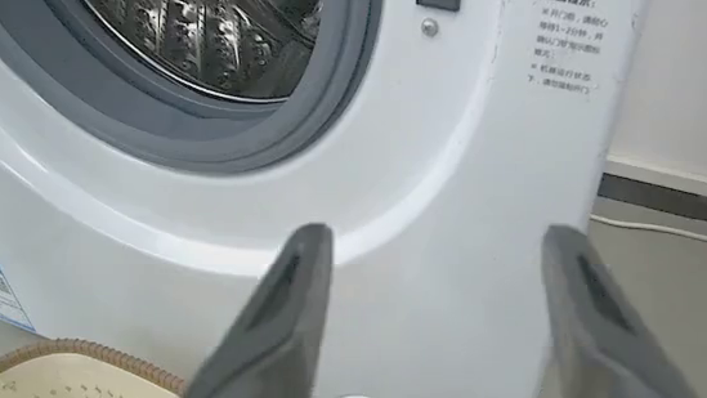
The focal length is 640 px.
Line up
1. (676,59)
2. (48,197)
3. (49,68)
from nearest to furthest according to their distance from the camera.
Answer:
(49,68)
(48,197)
(676,59)

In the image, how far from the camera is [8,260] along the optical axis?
64.6cm

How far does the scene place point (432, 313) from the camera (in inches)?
16.62

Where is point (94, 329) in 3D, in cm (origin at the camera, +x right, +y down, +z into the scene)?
(-25.8, 13.0, 65.5)

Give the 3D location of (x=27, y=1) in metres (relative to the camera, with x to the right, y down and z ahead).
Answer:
(-0.244, -0.148, 0.498)

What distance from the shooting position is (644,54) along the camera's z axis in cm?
78.1

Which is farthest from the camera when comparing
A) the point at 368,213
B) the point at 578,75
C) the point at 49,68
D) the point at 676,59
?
the point at 676,59

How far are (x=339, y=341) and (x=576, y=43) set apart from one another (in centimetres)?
29.9

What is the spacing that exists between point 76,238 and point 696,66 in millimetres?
727

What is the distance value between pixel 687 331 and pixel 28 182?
0.720 m

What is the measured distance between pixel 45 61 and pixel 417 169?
0.301 m

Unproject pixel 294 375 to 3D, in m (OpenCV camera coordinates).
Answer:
(-0.008, 0.025, 0.092)

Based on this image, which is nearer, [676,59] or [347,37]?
[347,37]

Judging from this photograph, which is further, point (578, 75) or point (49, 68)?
point (49, 68)

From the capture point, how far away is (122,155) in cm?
50.3

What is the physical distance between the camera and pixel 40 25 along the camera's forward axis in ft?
1.647

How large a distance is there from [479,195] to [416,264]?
0.076m

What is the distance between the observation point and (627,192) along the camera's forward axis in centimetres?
89.8

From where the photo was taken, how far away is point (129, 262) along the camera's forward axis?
21.61 inches

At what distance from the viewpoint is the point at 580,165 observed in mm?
309

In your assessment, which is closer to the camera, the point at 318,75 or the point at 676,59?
the point at 318,75

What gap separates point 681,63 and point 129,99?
653 mm

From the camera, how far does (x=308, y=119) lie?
1.295 feet
